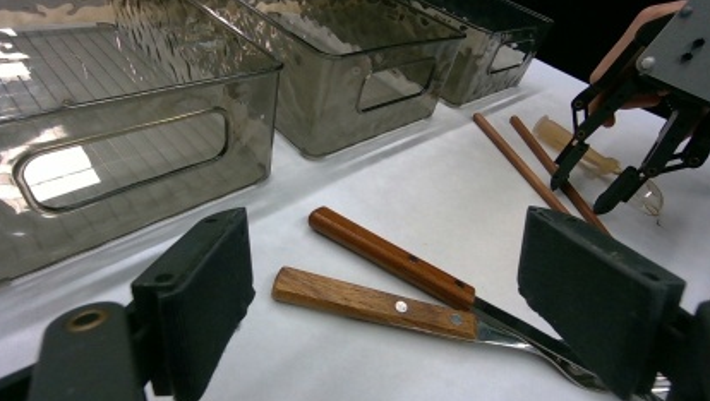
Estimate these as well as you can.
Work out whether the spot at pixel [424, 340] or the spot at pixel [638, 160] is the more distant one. the spot at pixel [638, 160]
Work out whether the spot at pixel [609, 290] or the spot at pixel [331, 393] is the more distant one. the spot at pixel [331, 393]
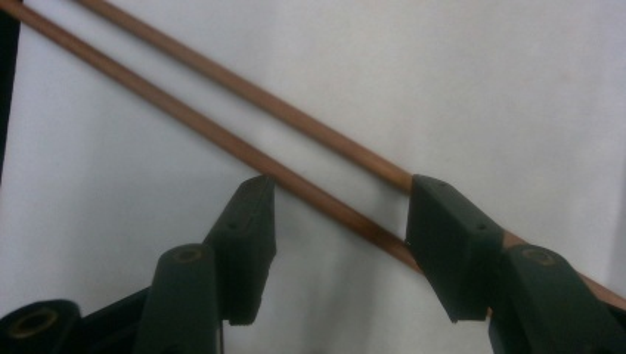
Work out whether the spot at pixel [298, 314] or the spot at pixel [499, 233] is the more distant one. the spot at pixel [298, 314]
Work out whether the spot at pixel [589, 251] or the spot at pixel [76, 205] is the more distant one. the spot at pixel [589, 251]
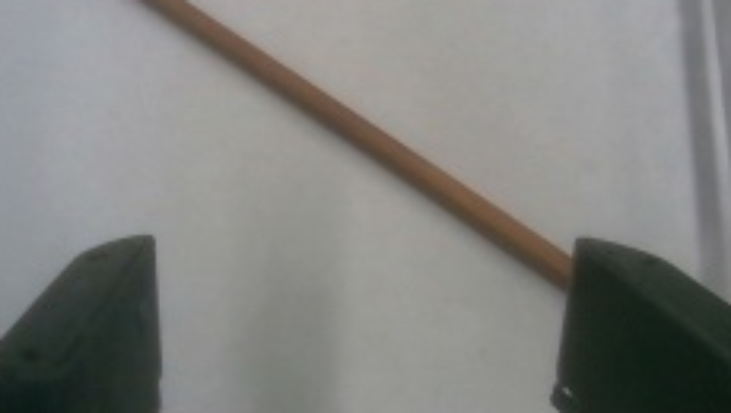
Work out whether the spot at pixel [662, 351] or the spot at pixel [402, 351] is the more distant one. the spot at pixel [402, 351]
